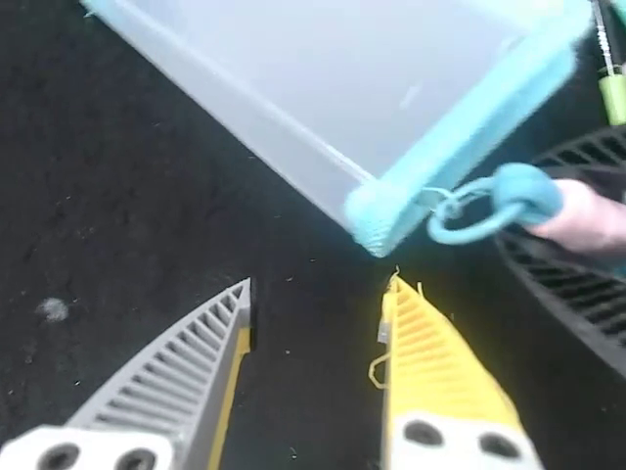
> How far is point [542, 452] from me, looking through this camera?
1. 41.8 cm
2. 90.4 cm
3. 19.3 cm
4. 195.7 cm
3. 19.3 cm
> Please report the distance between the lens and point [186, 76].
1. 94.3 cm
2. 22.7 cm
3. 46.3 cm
2. 22.7 cm
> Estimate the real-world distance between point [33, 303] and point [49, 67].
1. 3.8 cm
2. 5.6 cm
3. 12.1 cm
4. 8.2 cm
3. 12.1 cm
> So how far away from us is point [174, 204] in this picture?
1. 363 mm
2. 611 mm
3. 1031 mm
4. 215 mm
4. 215 mm
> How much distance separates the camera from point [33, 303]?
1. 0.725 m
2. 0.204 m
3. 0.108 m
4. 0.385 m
2. 0.204 m
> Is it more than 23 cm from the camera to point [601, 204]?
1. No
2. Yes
1. No
